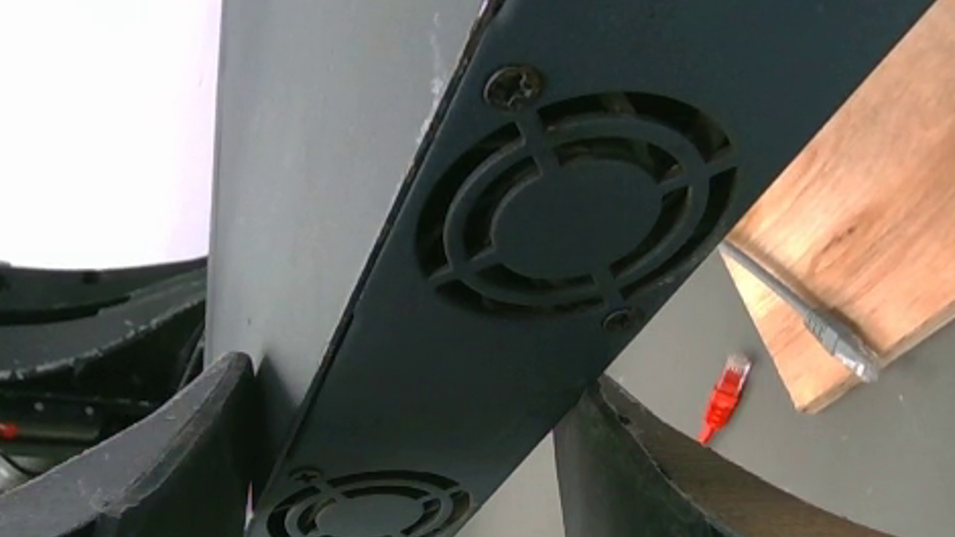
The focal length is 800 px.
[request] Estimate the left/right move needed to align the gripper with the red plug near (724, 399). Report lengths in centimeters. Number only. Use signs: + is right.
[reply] 16.8
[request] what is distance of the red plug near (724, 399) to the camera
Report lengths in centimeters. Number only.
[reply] 44.4
